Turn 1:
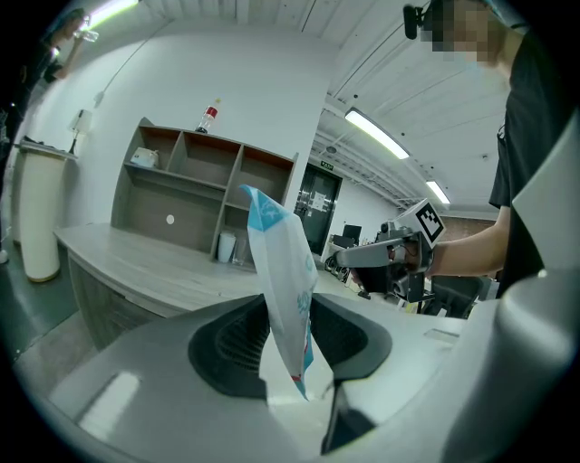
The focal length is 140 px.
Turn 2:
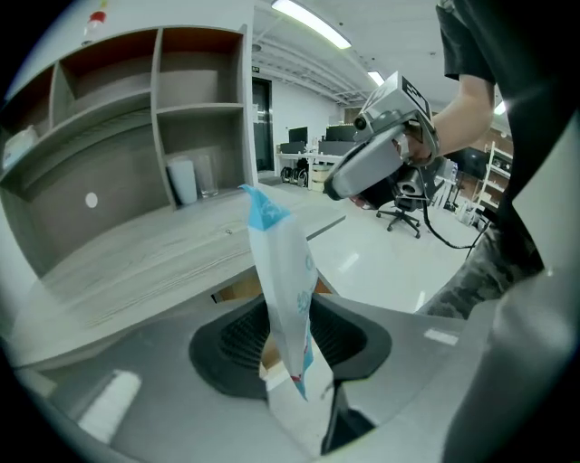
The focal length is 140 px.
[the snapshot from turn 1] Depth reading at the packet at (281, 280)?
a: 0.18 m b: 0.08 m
b: 0.08 m
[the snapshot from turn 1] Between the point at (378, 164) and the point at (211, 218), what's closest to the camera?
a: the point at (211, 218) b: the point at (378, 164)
a: the point at (211, 218)
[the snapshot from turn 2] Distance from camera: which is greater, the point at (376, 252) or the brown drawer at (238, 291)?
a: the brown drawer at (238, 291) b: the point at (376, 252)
b: the point at (376, 252)
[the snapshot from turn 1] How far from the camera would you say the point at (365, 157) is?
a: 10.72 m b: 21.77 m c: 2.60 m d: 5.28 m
c: 2.60 m
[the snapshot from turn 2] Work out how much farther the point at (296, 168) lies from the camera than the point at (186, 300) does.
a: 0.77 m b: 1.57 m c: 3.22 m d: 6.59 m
c: 3.22 m
